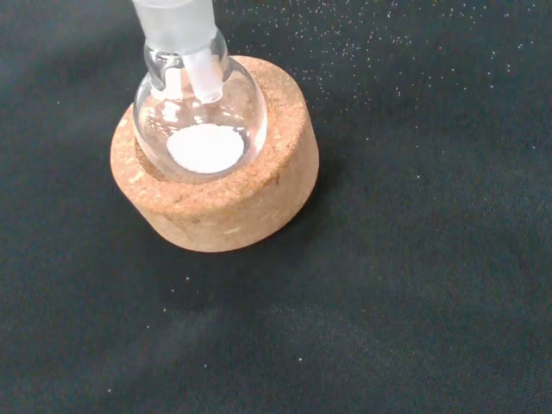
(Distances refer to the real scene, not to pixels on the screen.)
Kindly provide the distance between the spot at pixel (x=166, y=343) and the spot at pixel (x=316, y=128).
=> 10.7 centimeters
Which is closest to the camera between the spot at pixel (x=308, y=364) and the spot at pixel (x=473, y=53)?
=> the spot at pixel (x=308, y=364)
So how far away from us is the spot at pixel (x=476, y=70) in this picture?
=> 22.5 centimeters
Guess how far the spot at pixel (x=6, y=205) is from the lens.
=> 24.2 centimeters
Is the spot at pixel (x=458, y=50) less than 43 centimeters out from the lens? Reply YES or NO.
=> YES
which one is more distant the spot at pixel (x=166, y=343) or the spot at pixel (x=316, y=128)
=> the spot at pixel (x=316, y=128)
